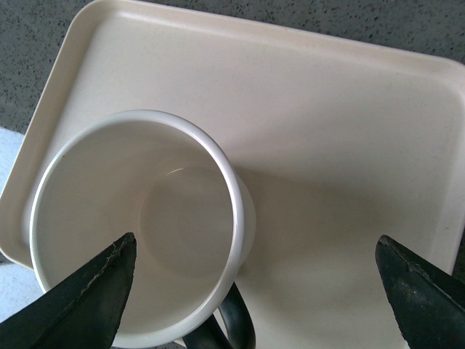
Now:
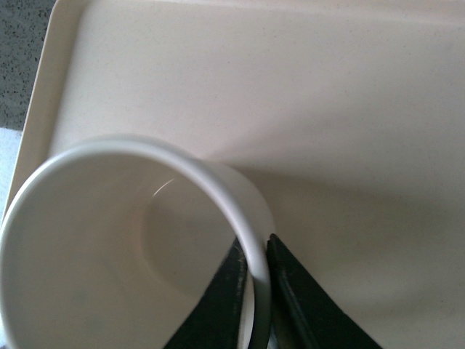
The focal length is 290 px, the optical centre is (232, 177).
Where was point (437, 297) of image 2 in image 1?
[368, 285]
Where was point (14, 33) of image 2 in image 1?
[33, 36]
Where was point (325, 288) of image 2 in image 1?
[279, 273]
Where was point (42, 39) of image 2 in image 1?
[58, 44]
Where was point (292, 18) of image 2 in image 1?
[271, 51]
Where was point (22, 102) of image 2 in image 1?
[32, 96]
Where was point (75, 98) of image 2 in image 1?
[81, 97]
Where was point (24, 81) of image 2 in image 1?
[37, 78]
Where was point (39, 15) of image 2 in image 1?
[58, 24]
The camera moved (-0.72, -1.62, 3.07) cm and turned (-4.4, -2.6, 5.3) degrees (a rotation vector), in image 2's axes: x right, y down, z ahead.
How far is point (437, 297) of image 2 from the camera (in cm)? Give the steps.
In image 1: (368, 285)
Lens distortion: small
Corrected for the turn = (368, 285) rotated by (4.4, 2.6, -5.3) degrees = (389, 249)
Parallax in x = 389 - 437 = -48 px
Pixels from centre = 389 - 232 = 157 px
Depth = (focal length * move right - pixels from centre * move ahead) / parallax = (290 * (-0.72) - 157 * 3.07) / (-48) = (-208.8 - 481.99) / (-48) = -690.79 / (-48) = 14.4 cm
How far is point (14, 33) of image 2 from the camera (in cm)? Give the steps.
In image 1: (33, 36)
Lens distortion: small
Corrected for the turn = (33, 36) rotated by (4.4, 2.6, -5.3) degrees = (32, 31)
Parallax in x = 32 - 14 = 18 px
Pixels from centre = 32 - 232 = -200 px
Depth = (focal length * move right - pixels from centre * move ahead) / parallax = (290 * (-0.72) - (-200) * 3.07) / 18 = (-208.8 - (-614)) / 18 = 405.2 / 18 = 22.5 cm
